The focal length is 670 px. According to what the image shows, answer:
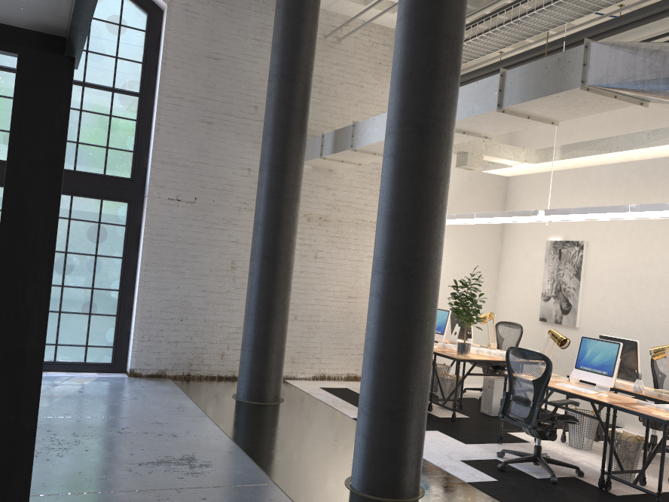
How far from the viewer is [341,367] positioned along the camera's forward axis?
963 centimetres

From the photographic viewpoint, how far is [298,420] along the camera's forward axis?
6.99m

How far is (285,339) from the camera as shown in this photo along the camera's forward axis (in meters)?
7.83

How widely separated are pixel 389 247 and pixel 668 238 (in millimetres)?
4714

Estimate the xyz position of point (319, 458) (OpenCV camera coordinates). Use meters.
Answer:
(-0.12, 1.77, 5.67)

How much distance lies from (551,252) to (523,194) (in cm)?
120

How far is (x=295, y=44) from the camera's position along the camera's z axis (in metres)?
7.74

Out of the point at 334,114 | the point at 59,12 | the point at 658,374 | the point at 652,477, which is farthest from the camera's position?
the point at 334,114

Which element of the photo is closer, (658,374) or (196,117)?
(658,374)

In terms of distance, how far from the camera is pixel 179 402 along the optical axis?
7.28 m

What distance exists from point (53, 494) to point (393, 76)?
3747 mm

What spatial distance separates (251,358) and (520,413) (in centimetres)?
310

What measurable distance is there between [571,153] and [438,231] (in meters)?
3.28

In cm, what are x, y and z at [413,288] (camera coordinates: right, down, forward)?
(58, 27, 486)

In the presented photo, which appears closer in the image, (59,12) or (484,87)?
(59,12)

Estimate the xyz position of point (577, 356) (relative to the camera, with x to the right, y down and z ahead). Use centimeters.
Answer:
(236, 103, 647)

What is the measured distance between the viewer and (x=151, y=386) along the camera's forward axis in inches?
314

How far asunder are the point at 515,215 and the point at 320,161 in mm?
2618

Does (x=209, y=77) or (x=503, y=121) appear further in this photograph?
(x=209, y=77)

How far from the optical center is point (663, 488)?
5.80 meters

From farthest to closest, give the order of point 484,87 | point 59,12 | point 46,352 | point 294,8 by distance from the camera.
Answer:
1. point 46,352
2. point 294,8
3. point 484,87
4. point 59,12

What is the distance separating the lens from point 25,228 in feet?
6.57

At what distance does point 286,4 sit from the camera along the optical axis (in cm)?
777
